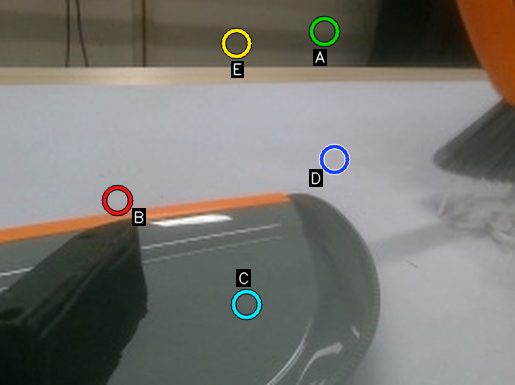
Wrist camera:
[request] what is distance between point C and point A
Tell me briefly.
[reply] Around 159.0 cm.
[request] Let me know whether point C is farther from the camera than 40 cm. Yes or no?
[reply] no
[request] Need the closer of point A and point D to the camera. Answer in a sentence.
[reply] Point D is closest.
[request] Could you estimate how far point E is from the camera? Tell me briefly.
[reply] Roughly 156.1 cm from the viewpoint.
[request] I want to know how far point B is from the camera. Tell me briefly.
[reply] Approximately 26.0 cm.
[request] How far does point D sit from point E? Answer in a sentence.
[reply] I'd say 132.5 cm.
